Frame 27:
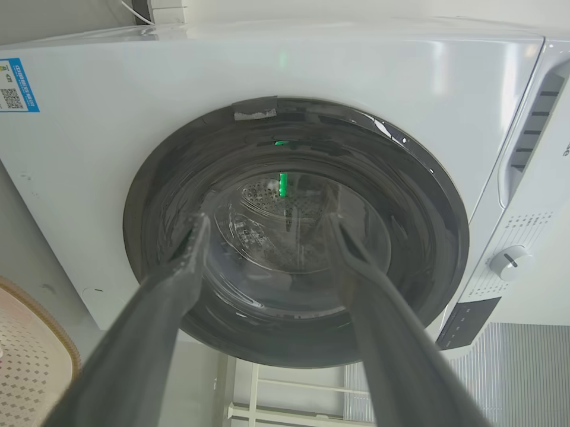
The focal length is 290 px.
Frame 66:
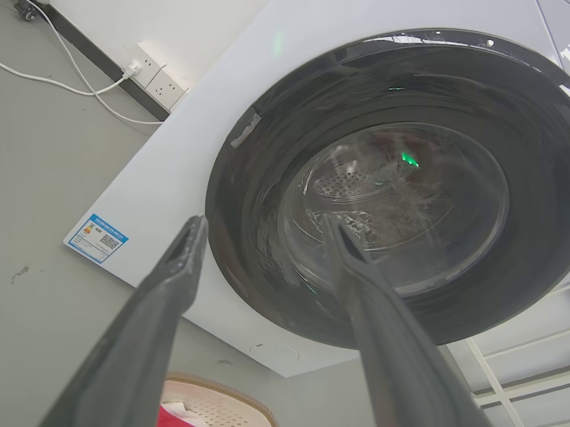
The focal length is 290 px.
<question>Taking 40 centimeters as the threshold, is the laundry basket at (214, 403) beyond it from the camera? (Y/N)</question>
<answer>Y</answer>
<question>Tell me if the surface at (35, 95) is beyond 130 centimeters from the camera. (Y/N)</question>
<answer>N</answer>
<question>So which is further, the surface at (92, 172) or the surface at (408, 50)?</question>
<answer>The surface at (92, 172) is more distant.</answer>
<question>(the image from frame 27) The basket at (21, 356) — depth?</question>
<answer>It's 43.6 centimeters away.</answer>
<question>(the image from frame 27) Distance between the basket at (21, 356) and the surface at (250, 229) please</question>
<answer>Somewhere around 42.2 centimeters.</answer>
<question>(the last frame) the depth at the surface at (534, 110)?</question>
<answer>Roughly 29.0 centimeters from the viewpoint.</answer>
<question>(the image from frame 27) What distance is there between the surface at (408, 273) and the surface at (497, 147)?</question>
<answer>Around 20.1 centimeters.</answer>
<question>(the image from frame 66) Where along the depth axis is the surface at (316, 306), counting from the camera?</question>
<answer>Approximately 49.3 centimeters.</answer>
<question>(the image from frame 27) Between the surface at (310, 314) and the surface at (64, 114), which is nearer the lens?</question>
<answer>Should be the surface at (64, 114).</answer>
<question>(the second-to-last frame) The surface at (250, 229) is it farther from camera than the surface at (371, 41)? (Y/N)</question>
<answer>Y</answer>
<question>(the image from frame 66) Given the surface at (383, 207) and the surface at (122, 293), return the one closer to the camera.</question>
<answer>The nearer one is the surface at (383, 207).</answer>
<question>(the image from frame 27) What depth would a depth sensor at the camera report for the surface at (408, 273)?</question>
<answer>Looks like 43.5 centimeters.</answer>
